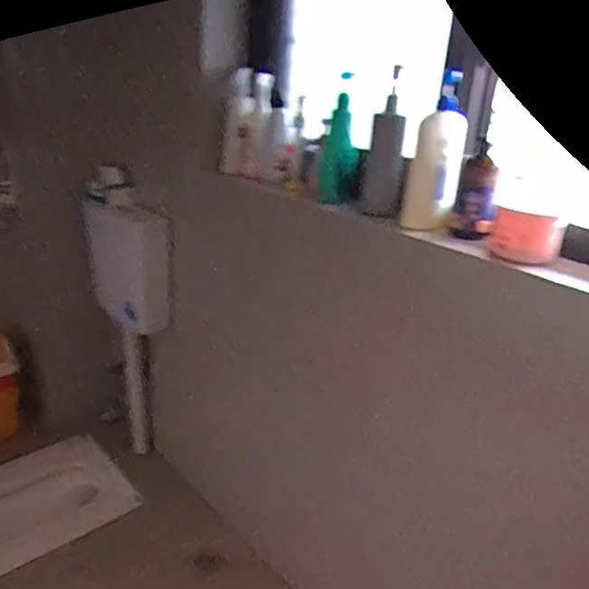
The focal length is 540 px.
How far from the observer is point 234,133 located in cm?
133.5

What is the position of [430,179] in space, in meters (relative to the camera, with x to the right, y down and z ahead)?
(0.246, -0.208, 0.977)

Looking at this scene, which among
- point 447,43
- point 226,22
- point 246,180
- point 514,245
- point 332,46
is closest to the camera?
point 514,245

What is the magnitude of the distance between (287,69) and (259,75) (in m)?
0.12

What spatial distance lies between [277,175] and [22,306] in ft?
3.27

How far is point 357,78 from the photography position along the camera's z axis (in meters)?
1.07

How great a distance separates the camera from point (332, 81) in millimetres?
1100

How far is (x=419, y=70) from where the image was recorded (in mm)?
987

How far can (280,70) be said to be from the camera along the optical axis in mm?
1413

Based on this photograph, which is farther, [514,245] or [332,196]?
[332,196]

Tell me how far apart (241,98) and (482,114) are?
0.68 m

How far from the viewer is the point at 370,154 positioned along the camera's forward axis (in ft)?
3.60

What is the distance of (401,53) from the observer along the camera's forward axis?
98.4 centimetres

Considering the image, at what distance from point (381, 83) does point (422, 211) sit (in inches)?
10.18

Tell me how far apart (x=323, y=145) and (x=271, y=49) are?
33.1cm

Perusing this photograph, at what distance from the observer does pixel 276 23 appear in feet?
4.24

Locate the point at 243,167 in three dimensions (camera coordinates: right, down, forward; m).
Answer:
(-0.129, -0.323, 1.365)

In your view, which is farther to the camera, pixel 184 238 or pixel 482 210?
pixel 184 238

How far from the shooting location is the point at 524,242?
34.25 inches

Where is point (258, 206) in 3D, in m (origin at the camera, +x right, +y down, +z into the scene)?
(-0.089, -0.215, 1.312)

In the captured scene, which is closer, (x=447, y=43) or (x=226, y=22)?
(x=447, y=43)

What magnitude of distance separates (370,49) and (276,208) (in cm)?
43.7

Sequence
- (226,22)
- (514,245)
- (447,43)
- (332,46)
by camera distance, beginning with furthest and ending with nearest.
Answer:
(226,22)
(332,46)
(447,43)
(514,245)
